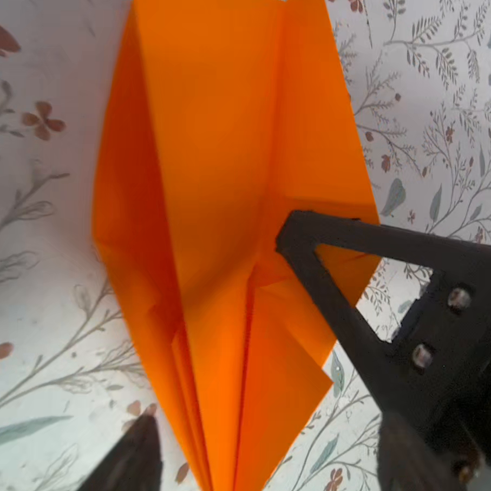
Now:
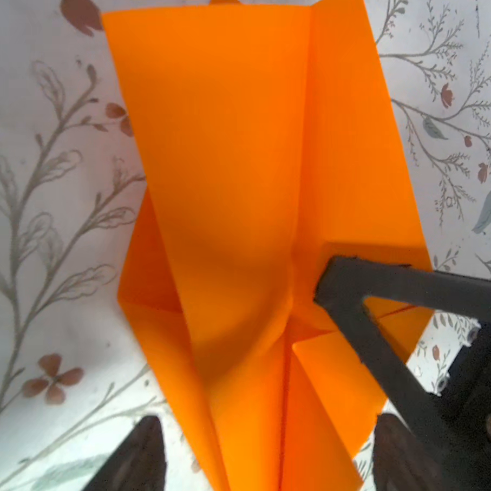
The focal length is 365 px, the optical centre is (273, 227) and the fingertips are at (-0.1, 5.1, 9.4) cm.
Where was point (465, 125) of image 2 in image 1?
[365, 123]
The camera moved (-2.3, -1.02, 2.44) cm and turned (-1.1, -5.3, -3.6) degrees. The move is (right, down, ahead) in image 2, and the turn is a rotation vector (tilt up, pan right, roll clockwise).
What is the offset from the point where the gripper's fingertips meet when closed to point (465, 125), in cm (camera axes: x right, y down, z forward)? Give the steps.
In image 1: (365, 123)
Lens distortion: small
With the camera's turn undone = (365, 123) rotated by (1.1, 5.3, 3.6) degrees = (409, 120)
Disparity in x = 409 - 465 = -56 px
Pixels from centre = 409 - 273 = 136 px
Depth = (focal length * move right - pixels from centre * move ahead) / disparity = (365 * (-2.3) - 136 * 2.44) / (-56) = (-839.5 - 331.84) / (-56) = -1171.34 / (-56) = 20.9 cm
Right of the camera ~ 11.1 cm
Down from the camera ~ -5.5 cm
From the fingertips = (right, down, depth) - fingertips = (11.1, -5.5, 20.9) - (-0.1, 5.1, 9.4) = (11.2, -10.6, 11.5) cm
Would the fingertips close on that exact spot? no
